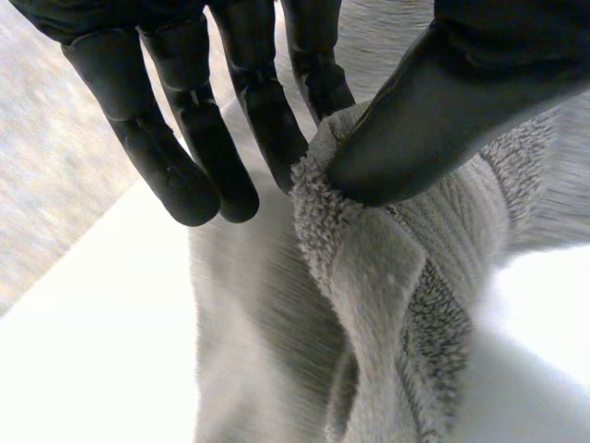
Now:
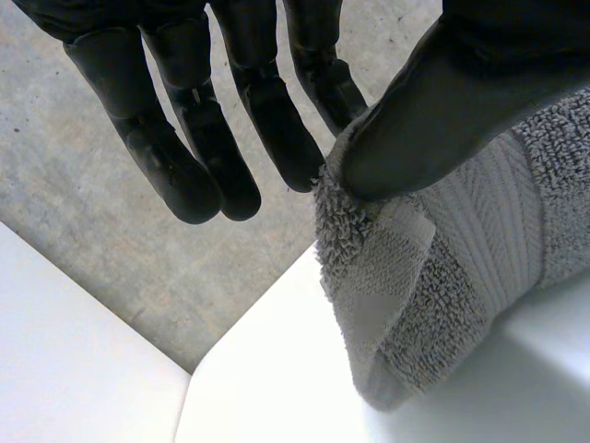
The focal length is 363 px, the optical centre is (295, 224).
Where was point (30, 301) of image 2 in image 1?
out of view
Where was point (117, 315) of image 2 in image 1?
out of view
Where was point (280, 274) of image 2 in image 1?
[69, 254]
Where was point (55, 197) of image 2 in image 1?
out of view
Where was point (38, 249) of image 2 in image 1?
out of view
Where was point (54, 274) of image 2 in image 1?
out of view
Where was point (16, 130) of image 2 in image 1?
out of view
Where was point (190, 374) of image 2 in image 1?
out of view
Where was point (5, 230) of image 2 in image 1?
out of view
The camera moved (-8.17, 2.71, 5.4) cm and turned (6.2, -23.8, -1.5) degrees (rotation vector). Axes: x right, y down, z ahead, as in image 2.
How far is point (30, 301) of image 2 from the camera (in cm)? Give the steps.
In image 1: out of view, so can't triangulate
Estimated depth: about 48.2 cm
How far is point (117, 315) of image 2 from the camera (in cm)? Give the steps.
In image 1: out of view, so can't triangulate
Estimated depth: about 61.7 cm
